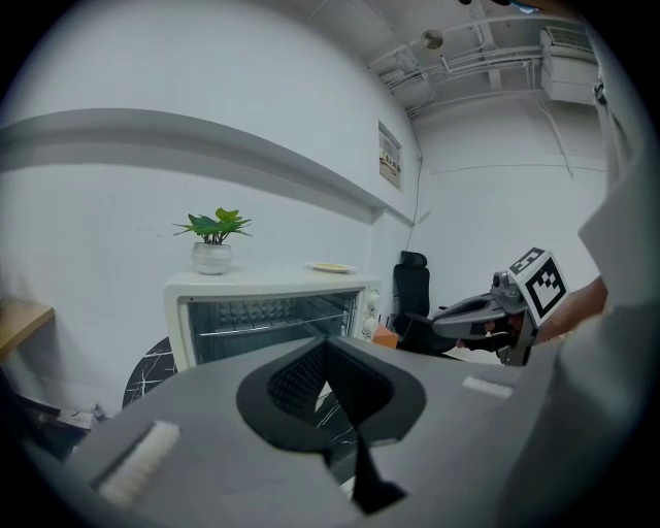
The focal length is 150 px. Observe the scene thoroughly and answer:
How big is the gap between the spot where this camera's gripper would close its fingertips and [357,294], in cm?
24.2

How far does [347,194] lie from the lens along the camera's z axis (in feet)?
3.42

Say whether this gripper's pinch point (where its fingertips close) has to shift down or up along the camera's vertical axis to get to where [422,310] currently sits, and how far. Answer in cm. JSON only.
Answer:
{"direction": "down", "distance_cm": 45.9}

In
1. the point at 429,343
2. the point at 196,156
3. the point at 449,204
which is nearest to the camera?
the point at 196,156

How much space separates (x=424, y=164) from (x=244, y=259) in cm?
217.0

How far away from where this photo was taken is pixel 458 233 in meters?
1.30

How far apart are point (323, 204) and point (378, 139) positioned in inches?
30.81

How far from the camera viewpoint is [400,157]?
1.34 m

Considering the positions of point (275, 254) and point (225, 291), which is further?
point (275, 254)

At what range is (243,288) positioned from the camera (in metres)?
0.18

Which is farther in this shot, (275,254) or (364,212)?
(364,212)

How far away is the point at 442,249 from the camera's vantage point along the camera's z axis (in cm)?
142.0

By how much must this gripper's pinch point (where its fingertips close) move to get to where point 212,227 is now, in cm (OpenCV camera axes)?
(-15.8, -9.8, 7.0)

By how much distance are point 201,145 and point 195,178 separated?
0.521 ft

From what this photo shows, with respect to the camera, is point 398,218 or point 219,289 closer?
point 219,289

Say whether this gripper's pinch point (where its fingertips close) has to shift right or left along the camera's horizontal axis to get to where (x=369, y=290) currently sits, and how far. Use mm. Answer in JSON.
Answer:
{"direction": "right", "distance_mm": 94}

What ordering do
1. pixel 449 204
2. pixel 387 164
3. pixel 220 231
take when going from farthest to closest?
pixel 449 204 > pixel 387 164 > pixel 220 231

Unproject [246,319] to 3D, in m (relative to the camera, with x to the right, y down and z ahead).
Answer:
(-0.234, 0.176, 0.421)

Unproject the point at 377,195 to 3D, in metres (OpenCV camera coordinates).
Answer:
(0.378, -0.469, 1.041)

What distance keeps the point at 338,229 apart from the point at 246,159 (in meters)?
0.67

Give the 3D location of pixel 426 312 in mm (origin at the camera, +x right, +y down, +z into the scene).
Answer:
(1044, 546, 1399)

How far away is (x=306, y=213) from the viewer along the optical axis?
0.85 meters

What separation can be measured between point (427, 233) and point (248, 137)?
1809 mm

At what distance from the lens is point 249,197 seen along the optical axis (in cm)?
64.5

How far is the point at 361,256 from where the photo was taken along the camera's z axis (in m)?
1.21

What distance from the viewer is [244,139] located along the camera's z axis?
50.2 cm

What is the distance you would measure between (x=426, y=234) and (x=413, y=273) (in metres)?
0.52
